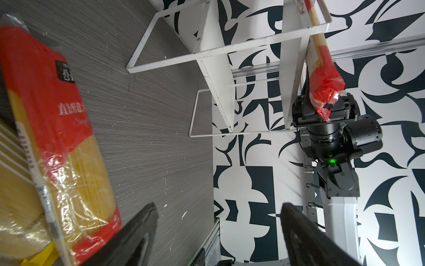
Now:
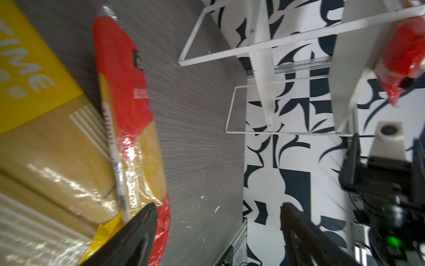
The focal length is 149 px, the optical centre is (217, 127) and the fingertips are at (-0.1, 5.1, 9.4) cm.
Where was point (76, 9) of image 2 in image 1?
out of view
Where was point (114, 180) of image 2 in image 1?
[42, 207]
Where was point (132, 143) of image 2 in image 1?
[61, 163]
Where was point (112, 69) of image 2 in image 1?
[25, 84]
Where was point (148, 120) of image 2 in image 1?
[84, 135]
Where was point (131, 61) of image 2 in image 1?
[54, 73]
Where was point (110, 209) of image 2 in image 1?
[38, 240]
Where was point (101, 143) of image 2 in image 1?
[19, 168]
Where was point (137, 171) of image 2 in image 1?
[71, 192]
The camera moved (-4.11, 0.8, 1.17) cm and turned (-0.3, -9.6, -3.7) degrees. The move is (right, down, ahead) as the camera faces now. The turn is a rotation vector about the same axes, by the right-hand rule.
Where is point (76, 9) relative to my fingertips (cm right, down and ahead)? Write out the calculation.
Match in image 1: out of view, so can't triangulate
Depth by eye ≈ 17.0 cm
Right of the camera ≈ -16.3 cm
Down from the camera ≈ -12.6 cm
Offset = (right, down, depth) - fingertips = (-16.3, -12.6, 17.0) - (-0.1, 5.1, 9.4) = (-16.2, -17.7, 7.6) cm
Between the fingers? no
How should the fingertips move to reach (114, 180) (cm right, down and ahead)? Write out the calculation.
Match in image 1: (42, 207)
Lens distortion: small
Corrected for the turn = (42, 207) rotated by (0.3, 9.6, 3.7) degrees = (89, 185)
Disparity in x = 89 - 114 = -25 px
Pixels from centre = 89 - 217 = -128 px
Depth = (focal length * move right - pixels from centre * move ahead) / disparity = (149 * (-4.11) - (-128) * 1.17) / (-25) = (-612.39 - (-149.76)) / (-25) = -462.63 / (-25) = 18.5 cm
Right of the camera ≈ -12.9 cm
Down from the camera ≈ 6.3 cm
Offset = (right, down, depth) - fingertips = (-12.9, 6.3, 18.5) - (-0.1, 5.1, 9.4) = (-12.8, 1.2, 9.1) cm
Between the fingers? no
